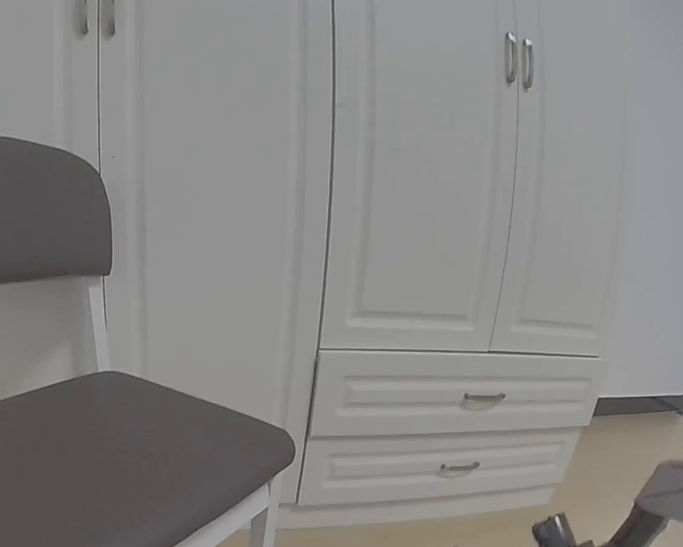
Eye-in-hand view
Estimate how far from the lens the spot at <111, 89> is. Roughly 25.6 inches.
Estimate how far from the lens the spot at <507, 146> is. Roughly 36.7 inches.
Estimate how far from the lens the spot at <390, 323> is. Roughly 34.9 inches.
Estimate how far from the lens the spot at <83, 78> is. Roughly 24.9 inches.
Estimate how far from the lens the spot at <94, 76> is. Roughly 25.1 inches.
